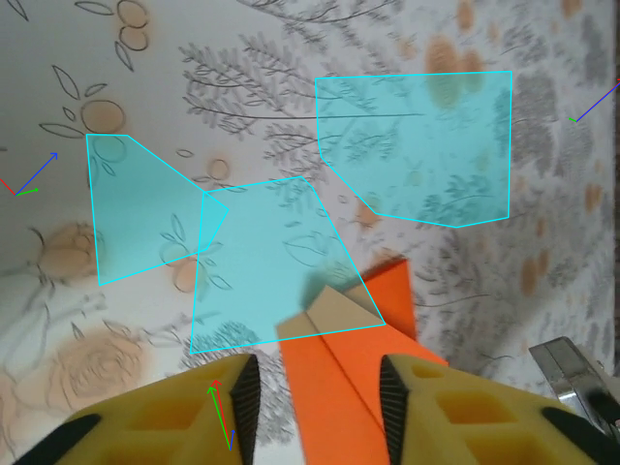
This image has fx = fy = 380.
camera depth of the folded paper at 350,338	19 cm
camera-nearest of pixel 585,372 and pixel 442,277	Pixel 585,372
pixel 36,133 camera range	11 cm
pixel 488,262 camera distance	30 cm
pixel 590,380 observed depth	19 cm
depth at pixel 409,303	23 cm
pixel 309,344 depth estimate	18 cm
